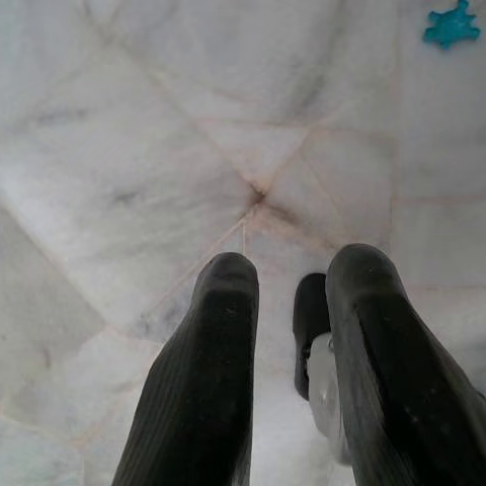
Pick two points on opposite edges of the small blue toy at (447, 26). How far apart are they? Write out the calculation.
Real span ≈ 9.1 cm
Endpoints: (423, 36), (474, 17)
Apparent span = √((474 − 423)² + (36 − 17)²) = 54 px
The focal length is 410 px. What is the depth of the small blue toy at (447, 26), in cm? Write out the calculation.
Distance = focal length × real span ÷ apparent span = 410 × 9.1 ÷ 54 = 69.1 cm
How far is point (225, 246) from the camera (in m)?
0.652
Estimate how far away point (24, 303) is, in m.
0.651
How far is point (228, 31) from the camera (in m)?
0.674
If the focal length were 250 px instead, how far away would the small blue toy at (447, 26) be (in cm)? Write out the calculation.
Distance = focal length × real span ÷ apparent span = 250 × 9.1 ÷ 54 = 42.1 cm
